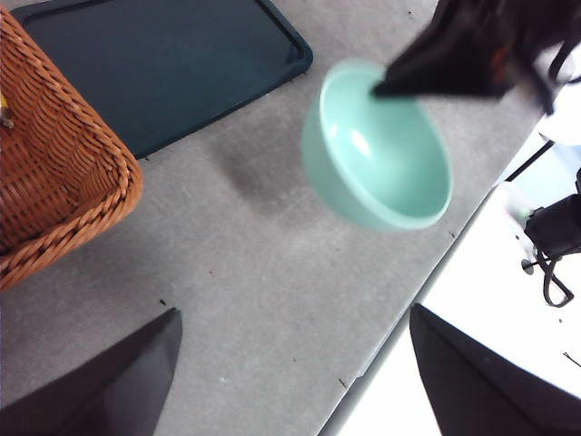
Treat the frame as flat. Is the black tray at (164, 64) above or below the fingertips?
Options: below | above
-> above
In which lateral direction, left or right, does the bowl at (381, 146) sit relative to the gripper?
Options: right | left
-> right
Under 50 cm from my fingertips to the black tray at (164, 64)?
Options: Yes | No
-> Yes
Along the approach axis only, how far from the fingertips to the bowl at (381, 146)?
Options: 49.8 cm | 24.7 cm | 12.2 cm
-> 24.7 cm
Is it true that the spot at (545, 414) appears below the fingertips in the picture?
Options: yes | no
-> yes
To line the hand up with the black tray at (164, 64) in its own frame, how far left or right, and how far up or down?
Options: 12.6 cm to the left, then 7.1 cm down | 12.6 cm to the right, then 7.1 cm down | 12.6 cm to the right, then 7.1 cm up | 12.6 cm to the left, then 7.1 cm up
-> 12.6 cm to the left, then 7.1 cm up
